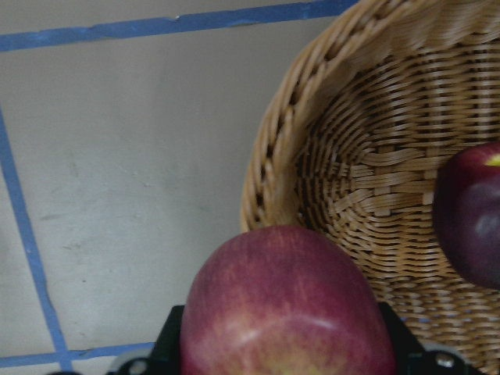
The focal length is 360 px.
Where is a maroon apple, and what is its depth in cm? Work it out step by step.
Pixel: (472, 216)
Opposite edges: (466, 150), (466, 279)
Size in the image = 279 - 150 = 129 px
Actual size: about 7.7 cm
Depth = focal length * actual size / size in the image = 360 * 7.7 / 129 = 21.5 cm
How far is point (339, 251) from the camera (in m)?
0.13
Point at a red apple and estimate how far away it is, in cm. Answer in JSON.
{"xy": [286, 305], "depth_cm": 10.4}
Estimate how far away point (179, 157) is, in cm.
25.0
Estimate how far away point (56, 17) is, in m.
0.22
